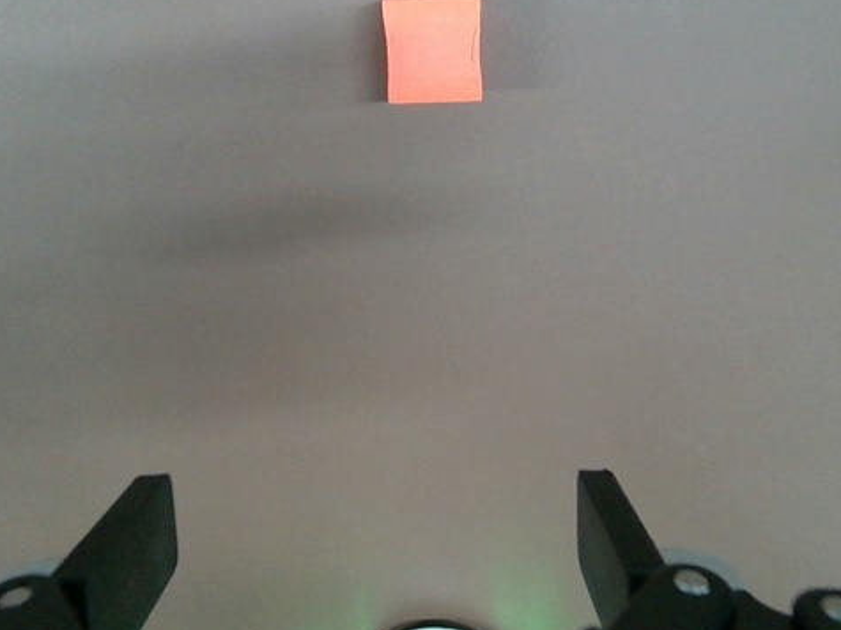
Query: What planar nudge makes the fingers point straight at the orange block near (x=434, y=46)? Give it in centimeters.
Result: Move 2.1 cm to the right and 14.4 cm up to align with the orange block near (x=434, y=46).
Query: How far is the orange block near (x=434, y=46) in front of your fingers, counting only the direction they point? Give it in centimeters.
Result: The orange block near (x=434, y=46): 28.2 cm.
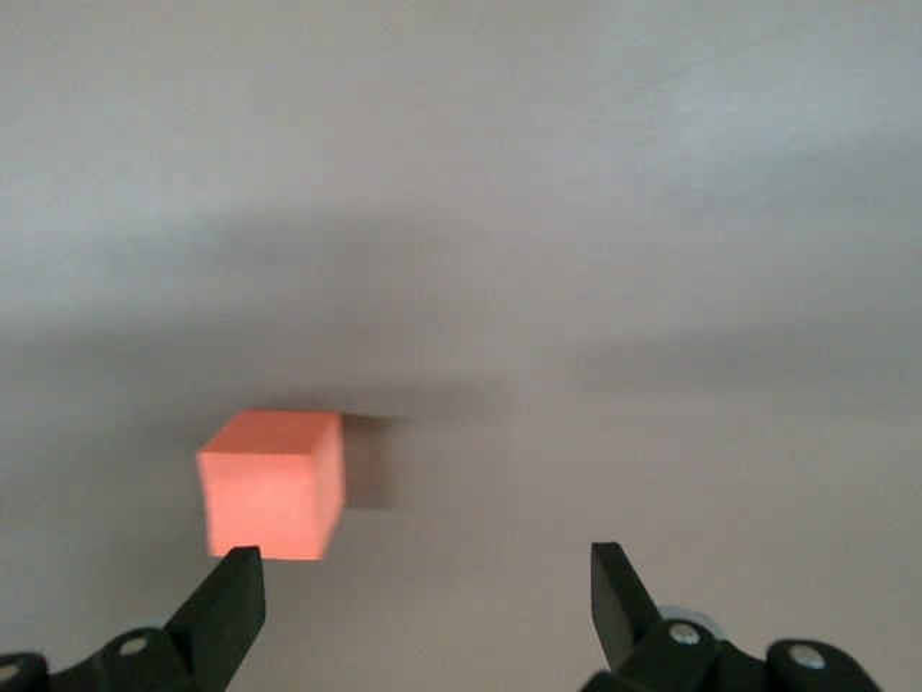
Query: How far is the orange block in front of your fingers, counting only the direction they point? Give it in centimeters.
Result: The orange block: 10.9 cm.
